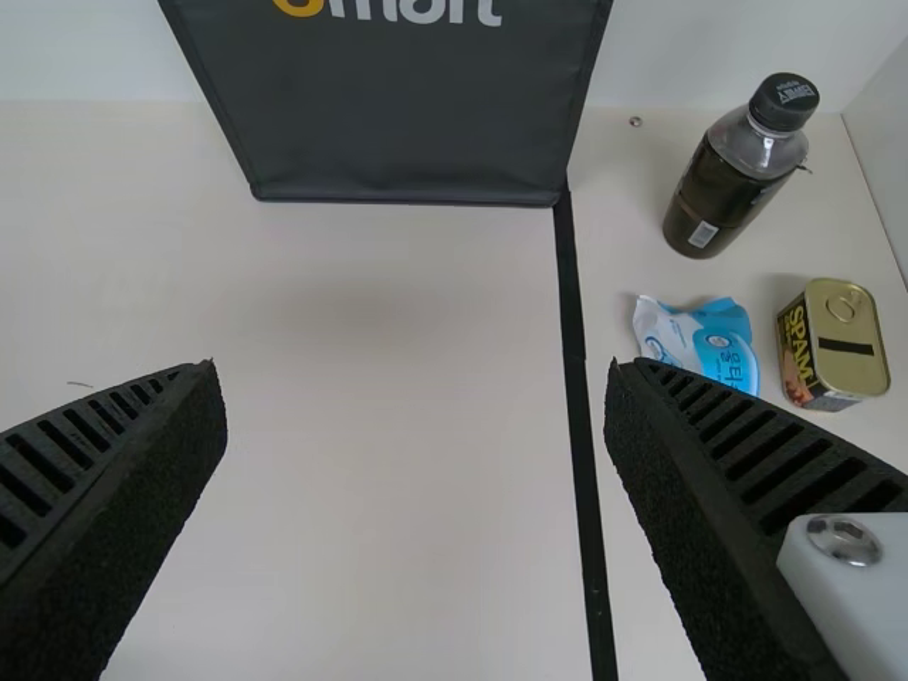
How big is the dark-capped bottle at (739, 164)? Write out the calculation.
Real size ~ 16.7 cm
Edge pixels: (666, 240), (816, 87)
Apparent size = sqrt((816 - 666)**2 + (240 - 87)**2) = 214 px
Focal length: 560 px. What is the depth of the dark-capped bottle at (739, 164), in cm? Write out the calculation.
Depth = focal length * real size / apparent size = 560 * 16.7 / 214 = 43.7 cm
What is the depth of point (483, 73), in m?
0.41
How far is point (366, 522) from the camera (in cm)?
41.3
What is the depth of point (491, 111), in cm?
44.0
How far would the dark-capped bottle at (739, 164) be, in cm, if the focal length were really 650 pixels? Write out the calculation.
Depth = focal length * real size / apparent size = 650 * 16.7 / 214 = 50.7 cm
